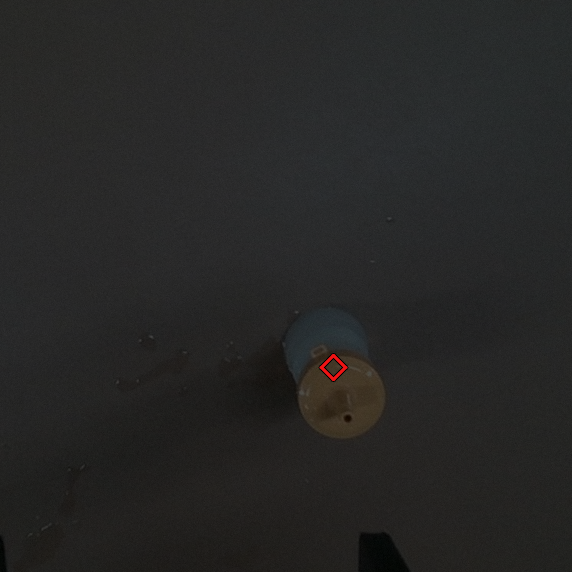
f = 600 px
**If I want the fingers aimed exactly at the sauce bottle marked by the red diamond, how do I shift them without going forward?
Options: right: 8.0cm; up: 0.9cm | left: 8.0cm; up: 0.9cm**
right: 8.0cm; up: 0.9cm

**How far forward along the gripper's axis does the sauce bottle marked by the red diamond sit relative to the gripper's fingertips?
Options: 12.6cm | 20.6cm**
20.6cm

